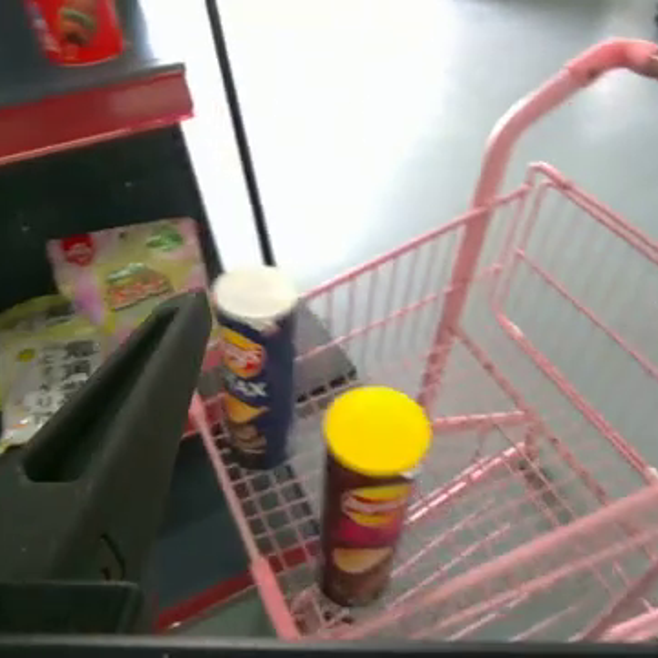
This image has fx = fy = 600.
If the blue chip can located at (x=256, y=298) slides left in the image, does the sideways gap between it and the yellow-lidded chip can located at (x=379, y=430) get smaller? -> no
Is the x-value of the yellow-lidded chip can located at (x=379, y=430) larger than that of the blue chip can located at (x=256, y=298) in the image? -> yes
